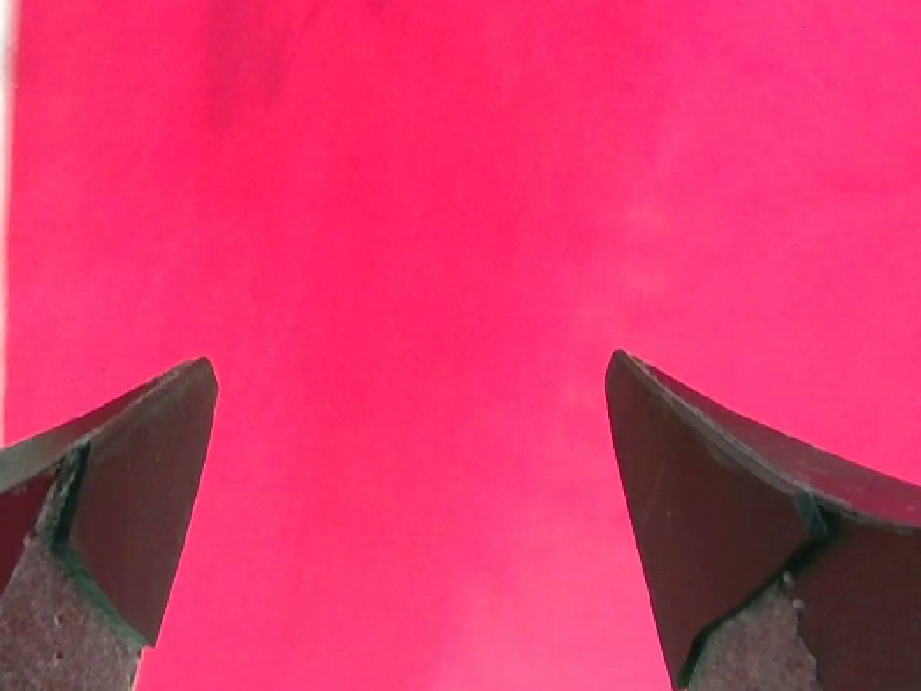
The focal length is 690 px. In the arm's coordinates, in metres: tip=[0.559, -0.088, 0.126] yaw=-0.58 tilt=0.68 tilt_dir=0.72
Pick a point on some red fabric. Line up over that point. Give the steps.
Red fabric: at (394, 138)
Where the gripper would land: (348, 274)
Gap right in the picture ≈ 0.017 m
Gap up in the picture ≈ 0.048 m
Picture right, in the arm's axes = (cos(yaw), sin(yaw)) = (cos(-0.58), sin(-0.58)) = (0.836, -0.548)
Picture up, in the arm's axes = (-sin(yaw), cos(yaw)) = (0.548, 0.836)
Move = gap right × picture right + gap up × picture up = 0.017 × (0.836, -0.548) + 0.048 × (0.548, 0.836) = (0.041, 0.031) m
Target = tip + move = (0.559, -0.088) + (0.041, 0.031) = (0.600, -0.057) m
Distance to move = √(0.041² + 0.031²) = 0.051 m
Lined up before the move (within 0.02 m)? 0.051 ≥ 0.02, so no
